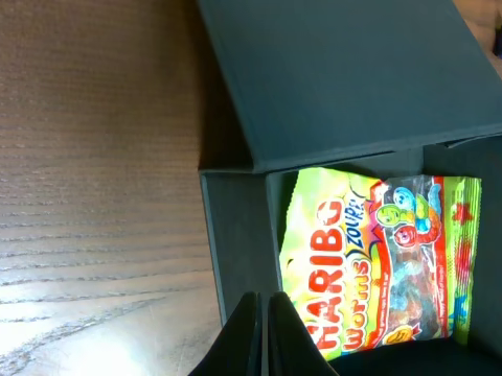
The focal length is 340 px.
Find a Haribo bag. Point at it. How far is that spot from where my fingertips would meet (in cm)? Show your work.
Where the fingertips would meet: at (259, 308), depth ~ 9.5 cm
Haribo bag: at (378, 254), depth ~ 24.6 cm
Forward = object depth - fingertip depth = 24.6 - 9.5 = 15.1 cm
Right of the fingertips ~ 8.5 cm
Down from the fingertips ~ 1.4 cm
Total distance = sqrt(forward**2 + right**2 + down**2) = sqrt(15.1**2 + 8.5**2 + 1.4**2) = 17.4 cm
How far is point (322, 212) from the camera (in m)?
0.23
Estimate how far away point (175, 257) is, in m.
0.20
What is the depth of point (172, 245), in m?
0.20
